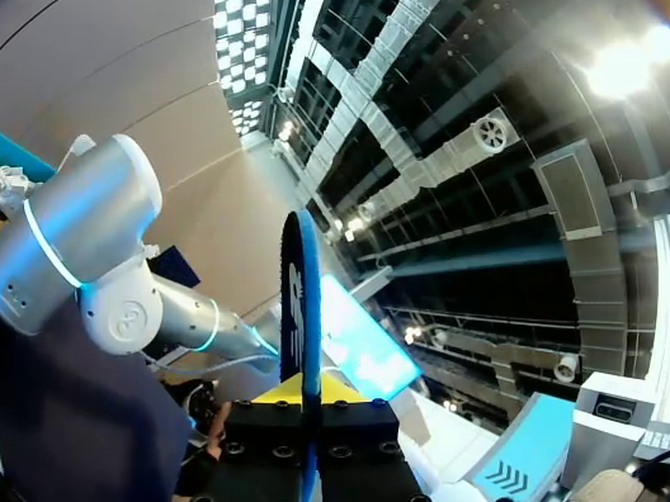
Verify: point x=354, y=246 has smaller depth from the camera than point x=212, y=96. (yes/no)

No.

Which is nearer in depth, point x=229, y=86 or point x=374, y=263?

point x=229, y=86

In this picture, how far from the camera is point x=425, y=98, in meters?

4.09

Which is closer: point x=476, y=213, point x=386, y=170?

point x=476, y=213

